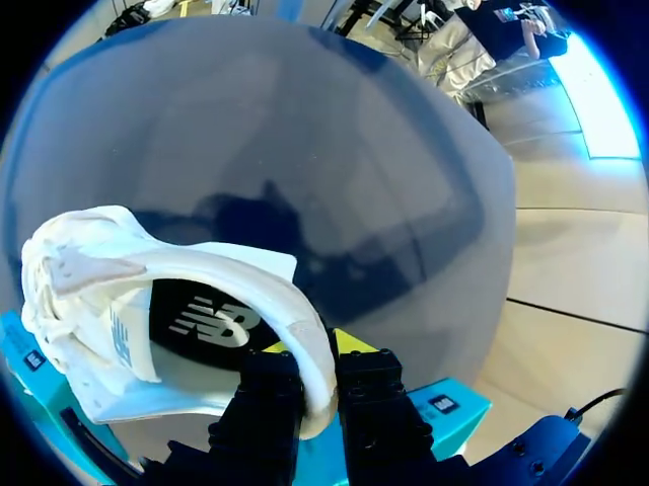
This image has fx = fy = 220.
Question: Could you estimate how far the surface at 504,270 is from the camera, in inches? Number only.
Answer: 17.2

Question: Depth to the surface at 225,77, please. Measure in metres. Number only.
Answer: 0.195

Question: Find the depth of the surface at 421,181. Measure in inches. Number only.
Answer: 11.9

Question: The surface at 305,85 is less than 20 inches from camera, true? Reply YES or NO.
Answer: YES.

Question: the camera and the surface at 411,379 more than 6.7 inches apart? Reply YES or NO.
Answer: YES.

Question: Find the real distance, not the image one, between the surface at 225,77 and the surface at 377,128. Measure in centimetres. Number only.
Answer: 22.8

